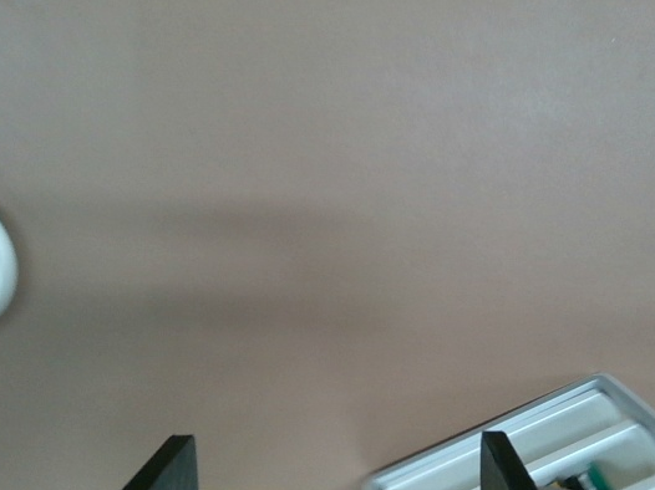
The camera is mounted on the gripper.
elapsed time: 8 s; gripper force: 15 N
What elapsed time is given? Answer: 8 s
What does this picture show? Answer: A plain brownish-grey surface with part of a pale tray holding a few small items at the lower right, a rounded white object at the left edge, and dark gripper fingers at the bottom.
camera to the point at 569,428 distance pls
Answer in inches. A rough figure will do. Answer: 19 inches
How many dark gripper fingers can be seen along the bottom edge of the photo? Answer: There are two gripper fingers.
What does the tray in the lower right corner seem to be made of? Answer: Probably plastic
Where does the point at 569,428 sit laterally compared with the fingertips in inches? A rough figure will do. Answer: 8 inches right
